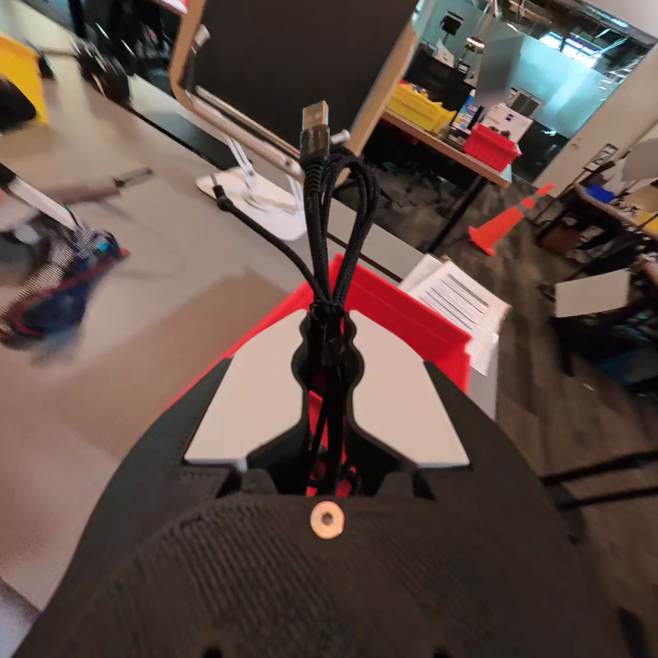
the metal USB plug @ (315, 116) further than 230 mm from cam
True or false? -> False
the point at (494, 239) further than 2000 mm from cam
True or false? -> True
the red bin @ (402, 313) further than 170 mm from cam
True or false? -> True
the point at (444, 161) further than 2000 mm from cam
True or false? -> False
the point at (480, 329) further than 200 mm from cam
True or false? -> True
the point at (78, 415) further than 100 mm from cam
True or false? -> True
